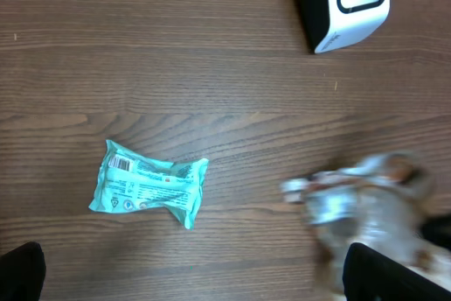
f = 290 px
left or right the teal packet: left
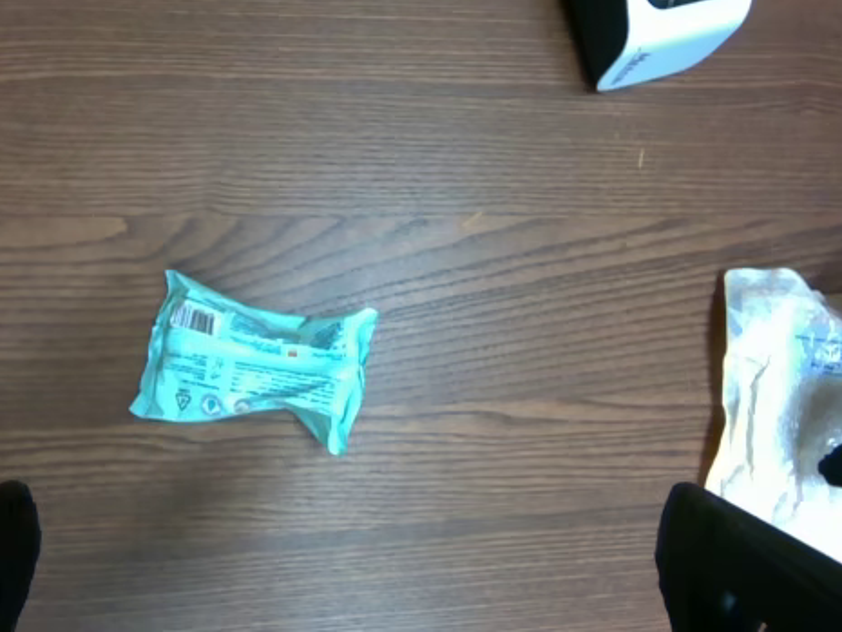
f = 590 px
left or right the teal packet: left
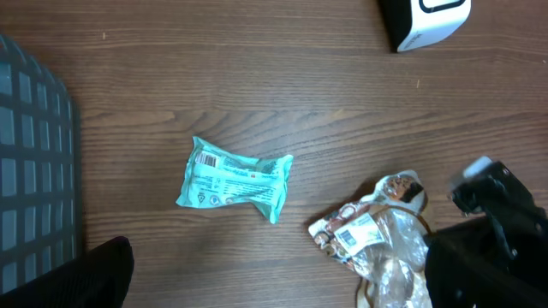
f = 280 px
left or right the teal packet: left
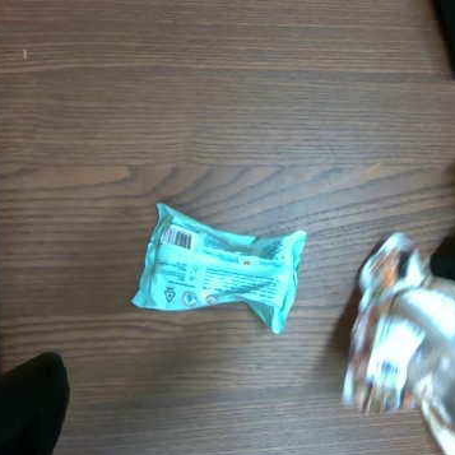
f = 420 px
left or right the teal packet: left
